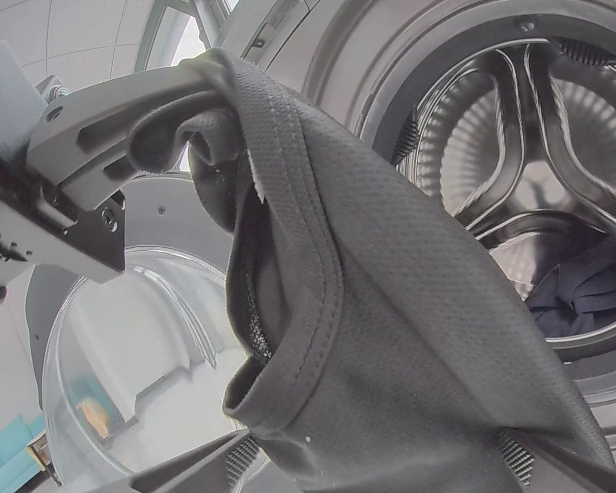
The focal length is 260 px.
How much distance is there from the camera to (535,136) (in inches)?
11.59

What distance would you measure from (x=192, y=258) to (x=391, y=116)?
0.225 metres

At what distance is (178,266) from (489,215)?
471 millimetres

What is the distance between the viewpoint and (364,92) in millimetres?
210

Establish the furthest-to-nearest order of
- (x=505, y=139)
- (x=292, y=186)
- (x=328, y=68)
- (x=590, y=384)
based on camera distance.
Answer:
(x=505, y=139) → (x=328, y=68) → (x=590, y=384) → (x=292, y=186)

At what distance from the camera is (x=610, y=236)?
0.759 ft

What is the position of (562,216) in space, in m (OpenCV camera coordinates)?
(0.389, -0.070, 0.289)

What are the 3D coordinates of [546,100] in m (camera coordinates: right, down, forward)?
(0.338, -0.250, 0.274)

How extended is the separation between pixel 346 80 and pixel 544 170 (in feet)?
1.071

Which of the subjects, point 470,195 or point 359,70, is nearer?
point 359,70

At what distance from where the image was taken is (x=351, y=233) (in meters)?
0.068

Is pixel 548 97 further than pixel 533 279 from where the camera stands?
No

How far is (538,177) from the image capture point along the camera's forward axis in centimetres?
30.3

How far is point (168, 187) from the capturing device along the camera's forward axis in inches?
10.53

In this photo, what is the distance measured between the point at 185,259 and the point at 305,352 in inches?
8.92

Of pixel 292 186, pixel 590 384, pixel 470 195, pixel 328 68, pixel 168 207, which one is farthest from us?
pixel 470 195

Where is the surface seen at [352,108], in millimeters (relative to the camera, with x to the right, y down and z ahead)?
(34, -126, 225)

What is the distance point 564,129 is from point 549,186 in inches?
3.76

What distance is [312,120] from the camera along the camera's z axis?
0.231 feet

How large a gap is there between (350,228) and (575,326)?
1.105 feet

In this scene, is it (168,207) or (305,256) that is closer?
(305,256)

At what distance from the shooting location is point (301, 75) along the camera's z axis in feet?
0.807

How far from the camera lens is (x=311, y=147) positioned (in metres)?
0.070
